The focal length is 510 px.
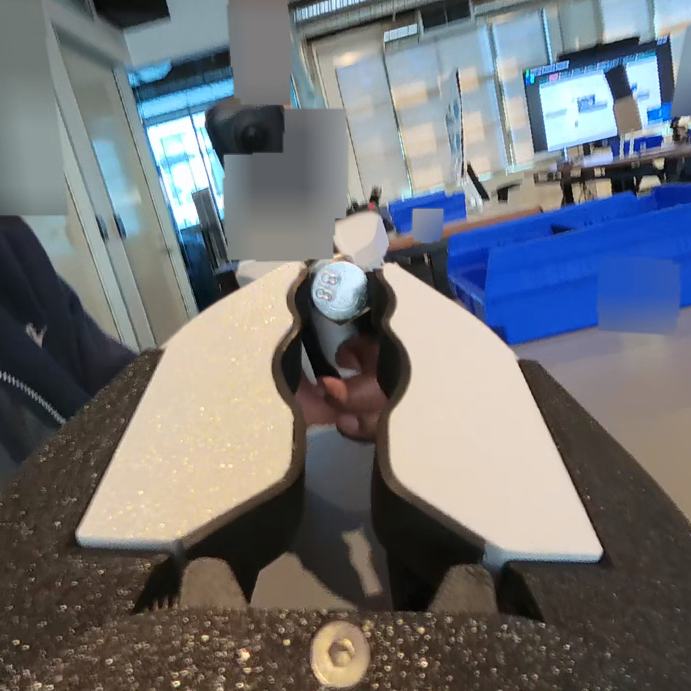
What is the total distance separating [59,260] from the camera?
9.252 feet

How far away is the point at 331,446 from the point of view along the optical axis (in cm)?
41.2

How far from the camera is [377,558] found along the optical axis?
278mm

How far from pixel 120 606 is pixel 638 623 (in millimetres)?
58

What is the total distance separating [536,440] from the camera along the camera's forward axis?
0.267 feet

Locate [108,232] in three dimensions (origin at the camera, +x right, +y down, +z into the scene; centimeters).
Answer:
(-154.1, -74.4, 319.3)

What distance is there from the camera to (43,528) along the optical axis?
6.6 centimetres

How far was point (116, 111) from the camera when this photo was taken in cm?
379.0

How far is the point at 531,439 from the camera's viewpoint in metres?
0.082

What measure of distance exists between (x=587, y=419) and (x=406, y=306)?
4.1cm

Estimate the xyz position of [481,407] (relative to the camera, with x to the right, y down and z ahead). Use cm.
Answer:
(2.3, 1.0, 8.7)

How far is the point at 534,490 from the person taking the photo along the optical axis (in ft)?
0.243

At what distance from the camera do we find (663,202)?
64.5 centimetres

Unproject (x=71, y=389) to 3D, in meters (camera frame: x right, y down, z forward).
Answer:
(-0.175, 0.026, 0.324)
